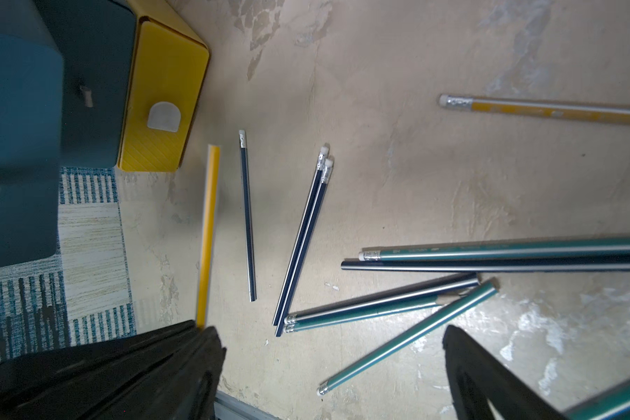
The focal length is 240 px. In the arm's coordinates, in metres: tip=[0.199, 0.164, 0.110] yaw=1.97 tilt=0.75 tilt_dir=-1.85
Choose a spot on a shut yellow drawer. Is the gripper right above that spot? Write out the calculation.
Shut yellow drawer: at (163, 109)
Spot straight below the gripper: (411, 279)
Offset right in the picture ≈ -0.295 m
Offset up in the picture ≈ 0.162 m
Picture right, in the arm's axes = (cos(yaw), sin(yaw)) = (cos(1.97), sin(1.97)) = (-0.389, 0.921)
Picture up, in the arm's axes = (-sin(yaw), cos(yaw)) = (-0.921, -0.389)
Move = offset right × picture right + offset up × picture up = -0.295 × (-0.389, 0.921) + 0.162 × (-0.921, -0.389) = (-0.034, -0.335) m
New position = tip + move = (0.199, 0.164) + (-0.034, -0.335) = (0.165, -0.171) m
Length of the move = √((-0.034)² + (-0.335)²) = 0.337 m
Lined up (within 0.02 m)? 0.337 ≥ 0.02, so no
